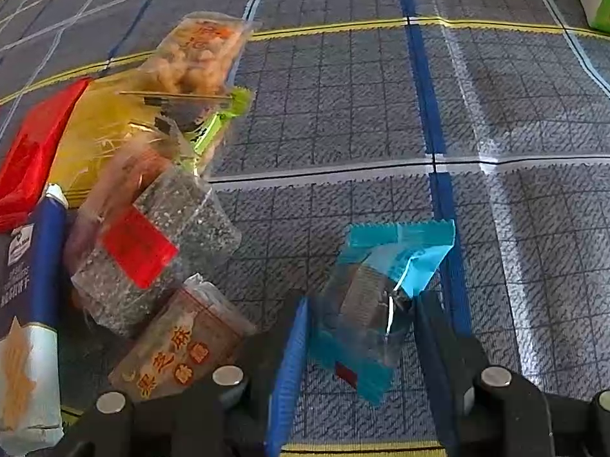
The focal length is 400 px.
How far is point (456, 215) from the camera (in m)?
0.15
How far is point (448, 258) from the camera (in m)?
0.14
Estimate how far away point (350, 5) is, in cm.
23.7
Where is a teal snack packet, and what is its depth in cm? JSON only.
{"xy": [387, 263], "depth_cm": 11.3}
